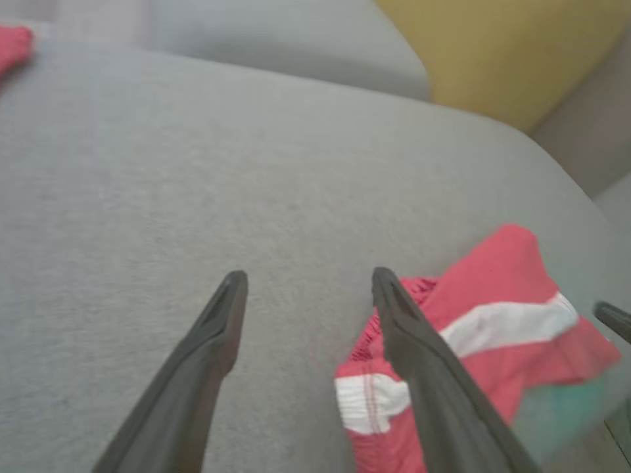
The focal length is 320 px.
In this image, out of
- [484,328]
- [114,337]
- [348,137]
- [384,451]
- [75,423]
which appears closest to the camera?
[384,451]

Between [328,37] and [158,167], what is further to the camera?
[328,37]

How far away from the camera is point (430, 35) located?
813 mm

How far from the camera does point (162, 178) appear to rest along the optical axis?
239 mm

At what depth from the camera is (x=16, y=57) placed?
25.0cm

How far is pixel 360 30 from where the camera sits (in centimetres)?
69.1

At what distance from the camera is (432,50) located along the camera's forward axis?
2.652ft

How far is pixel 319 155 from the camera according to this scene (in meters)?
0.32

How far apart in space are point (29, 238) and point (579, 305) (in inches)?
20.26

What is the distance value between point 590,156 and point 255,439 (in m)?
1.00

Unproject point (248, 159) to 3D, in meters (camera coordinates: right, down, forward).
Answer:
(-0.058, -0.067, 0.282)

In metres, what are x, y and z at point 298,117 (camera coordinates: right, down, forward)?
(-0.019, -0.129, 0.353)

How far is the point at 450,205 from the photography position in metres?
0.36

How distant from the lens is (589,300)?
1.245 ft

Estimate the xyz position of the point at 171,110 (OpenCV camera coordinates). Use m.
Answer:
(-0.129, -0.113, 0.289)

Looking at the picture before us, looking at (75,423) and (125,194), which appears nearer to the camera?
(75,423)

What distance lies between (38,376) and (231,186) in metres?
0.17

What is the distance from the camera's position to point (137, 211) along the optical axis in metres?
0.21

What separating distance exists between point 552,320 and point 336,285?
18.0cm

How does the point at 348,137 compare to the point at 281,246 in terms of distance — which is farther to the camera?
the point at 348,137

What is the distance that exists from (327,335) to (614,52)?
100.1 centimetres

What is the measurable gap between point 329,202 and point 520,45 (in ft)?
2.16

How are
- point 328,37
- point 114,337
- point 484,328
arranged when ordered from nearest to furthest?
point 114,337 → point 484,328 → point 328,37
